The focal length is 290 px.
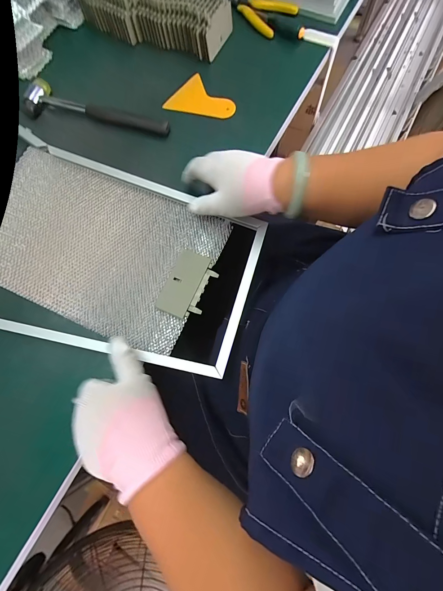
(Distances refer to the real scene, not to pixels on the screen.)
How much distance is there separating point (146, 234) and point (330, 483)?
1.126ft

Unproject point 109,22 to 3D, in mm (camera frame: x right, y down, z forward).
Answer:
(-187, -458, 478)

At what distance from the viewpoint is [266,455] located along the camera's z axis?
16.9 cm

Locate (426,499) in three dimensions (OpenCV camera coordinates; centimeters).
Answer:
(8.6, 8.6, 12.0)

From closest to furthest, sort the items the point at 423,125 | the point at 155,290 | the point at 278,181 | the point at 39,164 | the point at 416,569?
1. the point at 416,569
2. the point at 278,181
3. the point at 155,290
4. the point at 39,164
5. the point at 423,125

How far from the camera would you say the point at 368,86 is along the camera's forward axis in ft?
2.106

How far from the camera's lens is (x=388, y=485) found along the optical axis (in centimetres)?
12.8

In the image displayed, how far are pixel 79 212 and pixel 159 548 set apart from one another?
1.285 ft

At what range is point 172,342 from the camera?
0.346 metres

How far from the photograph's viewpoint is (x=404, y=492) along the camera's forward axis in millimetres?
124

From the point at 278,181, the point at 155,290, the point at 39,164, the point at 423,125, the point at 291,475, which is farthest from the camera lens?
the point at 423,125

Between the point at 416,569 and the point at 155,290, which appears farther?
the point at 155,290

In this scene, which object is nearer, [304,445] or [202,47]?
[304,445]

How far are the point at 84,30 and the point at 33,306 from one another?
500mm

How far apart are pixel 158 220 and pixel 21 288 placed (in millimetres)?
197

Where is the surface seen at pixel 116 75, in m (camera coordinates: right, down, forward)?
(-0.203, -0.423, 0.549)

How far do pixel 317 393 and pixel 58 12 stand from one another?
2.377 ft

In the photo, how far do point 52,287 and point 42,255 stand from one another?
0.164 feet

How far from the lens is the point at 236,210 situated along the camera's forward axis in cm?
33.8

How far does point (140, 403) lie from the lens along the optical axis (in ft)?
0.847

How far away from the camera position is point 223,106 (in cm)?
44.4

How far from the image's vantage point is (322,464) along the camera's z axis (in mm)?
150

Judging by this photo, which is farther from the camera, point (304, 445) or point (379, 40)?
point (379, 40)
